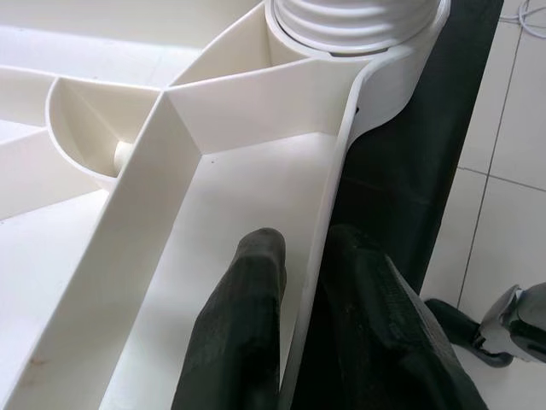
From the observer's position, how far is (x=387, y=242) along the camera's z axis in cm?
13.6

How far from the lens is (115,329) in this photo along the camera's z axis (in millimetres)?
121

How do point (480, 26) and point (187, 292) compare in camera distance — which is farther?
point (480, 26)

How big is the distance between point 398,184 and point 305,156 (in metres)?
0.040

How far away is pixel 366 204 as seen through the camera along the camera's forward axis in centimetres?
14.3

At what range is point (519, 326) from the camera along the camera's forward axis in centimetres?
48.2

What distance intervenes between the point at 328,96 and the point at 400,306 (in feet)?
0.299

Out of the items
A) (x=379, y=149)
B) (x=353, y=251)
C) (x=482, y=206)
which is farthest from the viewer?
(x=482, y=206)

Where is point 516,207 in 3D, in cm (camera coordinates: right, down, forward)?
(57.0, 0.3, 84.2)

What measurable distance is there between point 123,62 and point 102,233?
133 mm

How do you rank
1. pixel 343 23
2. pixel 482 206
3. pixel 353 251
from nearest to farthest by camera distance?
pixel 353 251, pixel 343 23, pixel 482 206

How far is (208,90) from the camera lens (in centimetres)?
13.2

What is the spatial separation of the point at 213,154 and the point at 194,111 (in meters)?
0.024

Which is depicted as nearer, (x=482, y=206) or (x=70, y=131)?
(x=70, y=131)

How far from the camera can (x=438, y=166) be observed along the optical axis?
0.148 m

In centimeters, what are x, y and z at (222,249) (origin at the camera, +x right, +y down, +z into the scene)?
(-2.1, 1.7, 13.6)

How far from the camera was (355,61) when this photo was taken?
4.50 inches

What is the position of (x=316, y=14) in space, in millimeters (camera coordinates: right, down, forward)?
(12, -60, 111)

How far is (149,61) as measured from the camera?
0.200 m

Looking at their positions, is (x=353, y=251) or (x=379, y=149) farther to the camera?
(x=379, y=149)

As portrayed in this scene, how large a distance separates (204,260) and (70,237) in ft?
0.204

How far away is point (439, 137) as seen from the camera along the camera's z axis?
15.4cm
